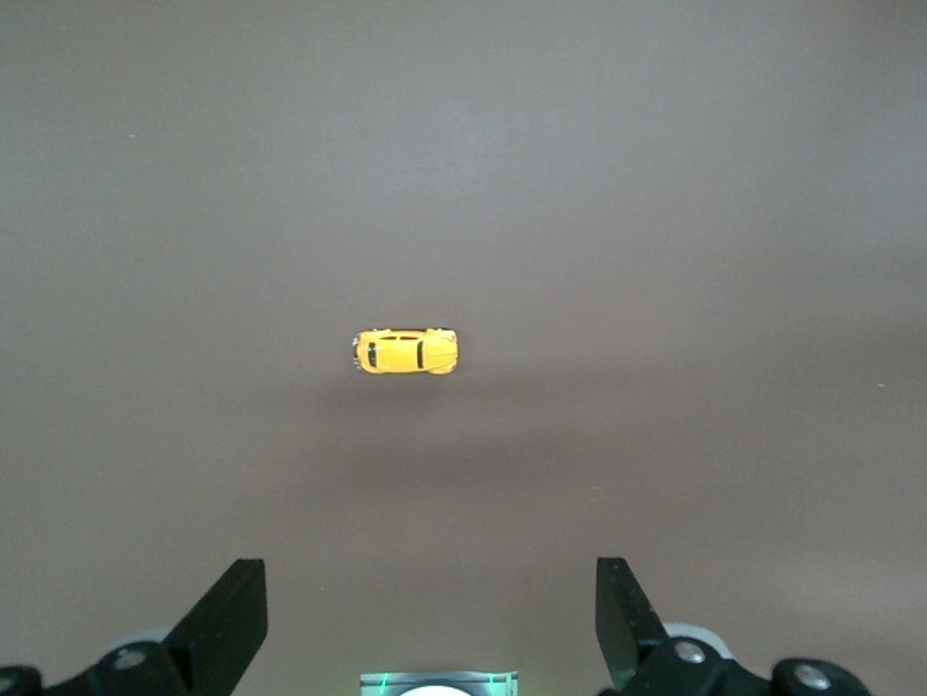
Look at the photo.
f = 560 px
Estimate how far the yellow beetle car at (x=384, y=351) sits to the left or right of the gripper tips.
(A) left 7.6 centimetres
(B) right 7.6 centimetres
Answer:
(A) left 7.6 centimetres
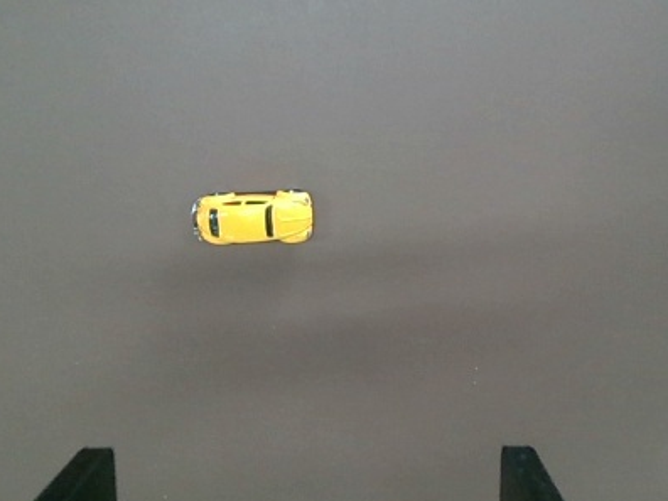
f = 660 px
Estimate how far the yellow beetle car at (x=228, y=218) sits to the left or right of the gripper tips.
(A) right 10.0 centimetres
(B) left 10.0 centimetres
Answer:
(B) left 10.0 centimetres
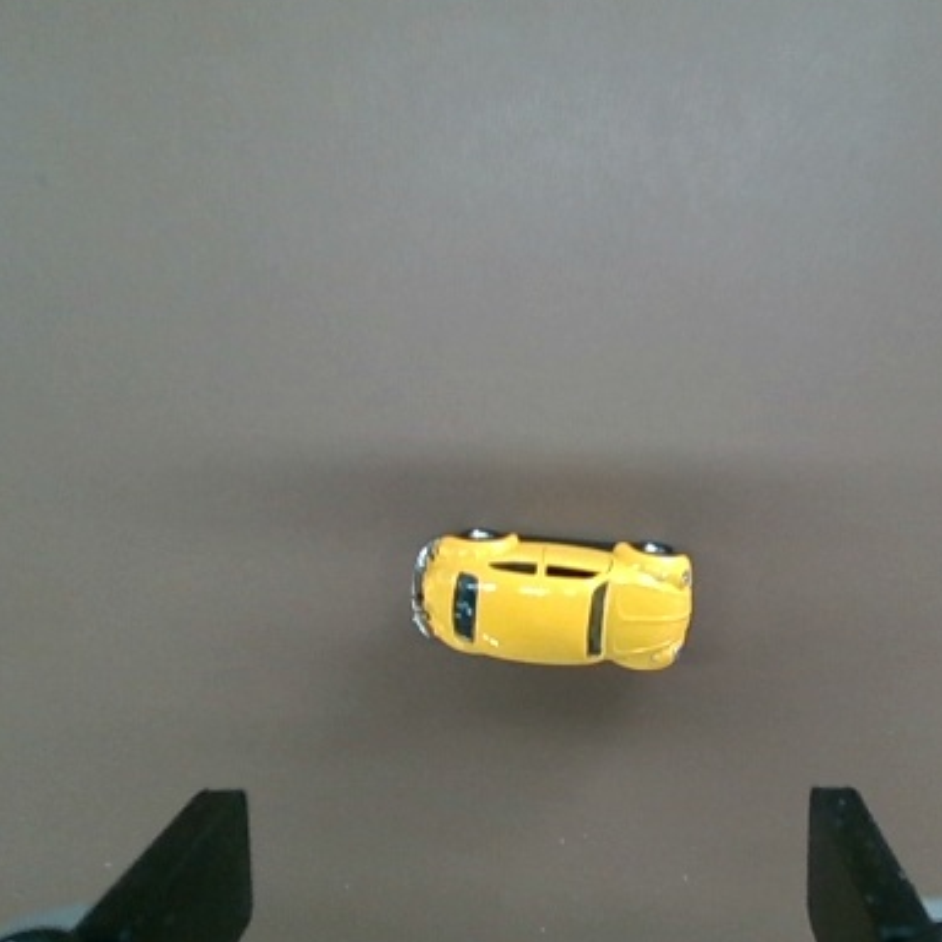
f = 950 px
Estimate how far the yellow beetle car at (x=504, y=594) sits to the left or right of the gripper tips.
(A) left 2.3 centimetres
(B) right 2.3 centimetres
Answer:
(A) left 2.3 centimetres
